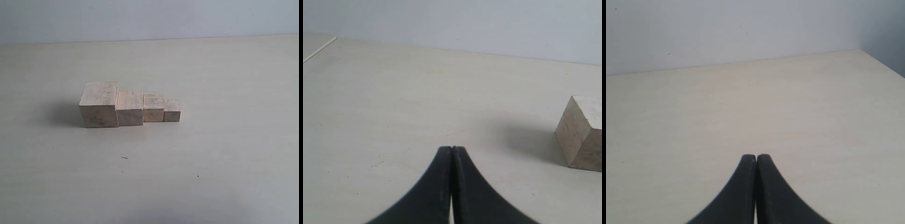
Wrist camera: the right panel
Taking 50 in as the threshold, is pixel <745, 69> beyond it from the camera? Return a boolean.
False
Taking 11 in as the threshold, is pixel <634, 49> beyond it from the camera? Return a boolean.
True
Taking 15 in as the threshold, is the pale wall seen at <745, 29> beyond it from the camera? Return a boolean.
True
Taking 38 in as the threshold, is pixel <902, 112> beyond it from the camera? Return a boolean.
False
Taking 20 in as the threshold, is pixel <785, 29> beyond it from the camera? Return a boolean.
True
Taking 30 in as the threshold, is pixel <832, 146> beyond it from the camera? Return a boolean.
False
